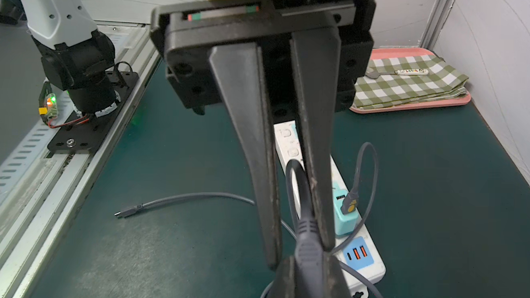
Relative to my fingertips, how far to the side is the white power strip?
1. right by 2.7 inches
2. left by 2.7 inches

1

Please report the distance between the lens and the white power strip.
1. 36.2 inches
2. 22.3 inches
3. 13.7 inches
4. 58.7 inches

3

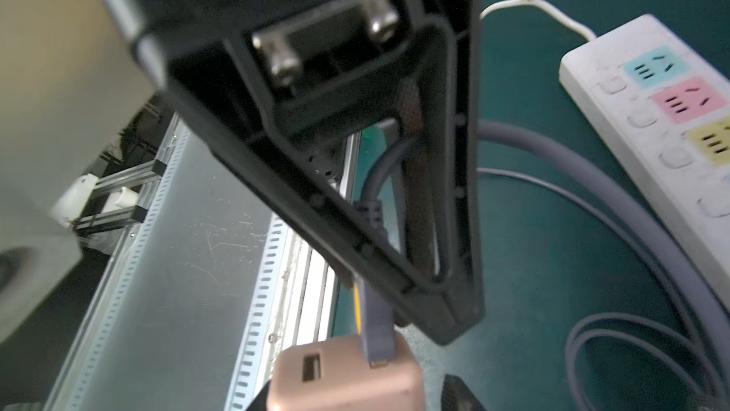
Relative to my fingertips, how far to the side is the white power strip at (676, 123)?
1. right by 10.1 inches
2. left by 10.1 inches

1

Please report the distance between the lens and the white power strip.
1. 9.2 inches
2. 19.0 inches

1

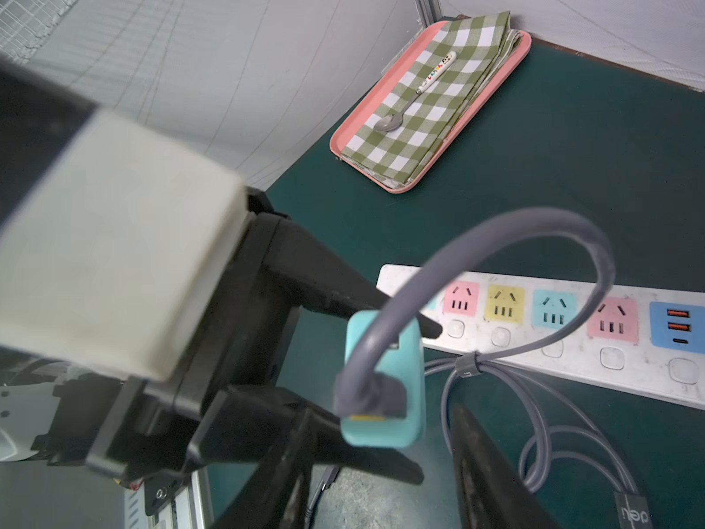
Relative to my fingertips, how far to the side is the white power strip?
1. right by 8.5 inches
2. left by 8.5 inches

1

Please report the distance between the lens and the white power strip.
1. 9.2 inches
2. 5.9 inches
3. 14.3 inches

1

